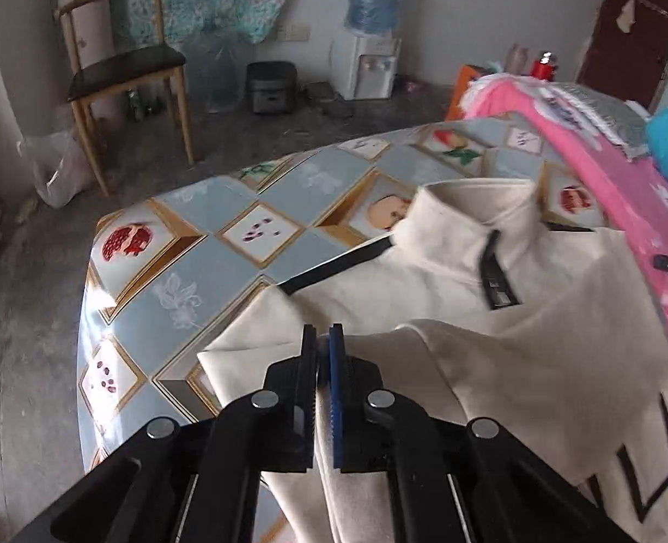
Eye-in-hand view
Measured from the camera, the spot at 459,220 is 11 in away.
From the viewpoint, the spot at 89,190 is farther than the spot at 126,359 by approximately 30 in.
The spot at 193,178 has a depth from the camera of 43 in.
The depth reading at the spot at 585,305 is 11 in.
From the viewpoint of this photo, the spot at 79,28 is 30 in away.
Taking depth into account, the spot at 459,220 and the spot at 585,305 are 7 in apart.
